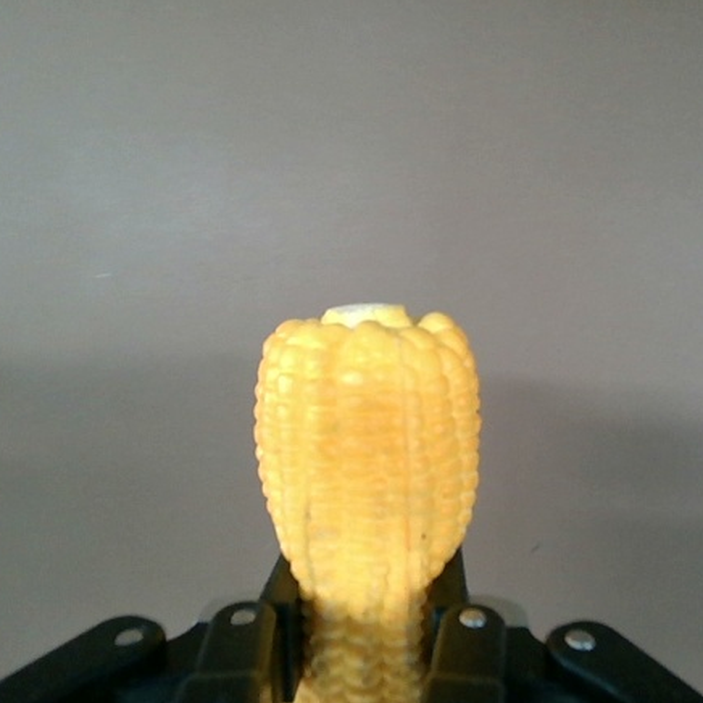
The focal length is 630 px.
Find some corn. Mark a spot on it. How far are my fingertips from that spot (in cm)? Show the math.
Where the fingertips would meet: pixel (377, 571), depth ≈ 16.4 cm
Corn: pixel (366, 431), depth ≈ 12.0 cm
Forward = object depth − fingertip depth = 12.0 − 16.4 = -4.4 cm
Right of the fingertips ≈ 0.1 cm
Down from the fingertips ≈ -4.3 cm
Straight-line distance = √(forward² + right² + down²) = √((-4.4)² + 0.1² + (-4.3)²) = 6.2 cm
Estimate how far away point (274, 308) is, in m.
0.338
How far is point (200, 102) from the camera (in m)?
0.334
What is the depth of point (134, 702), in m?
0.103
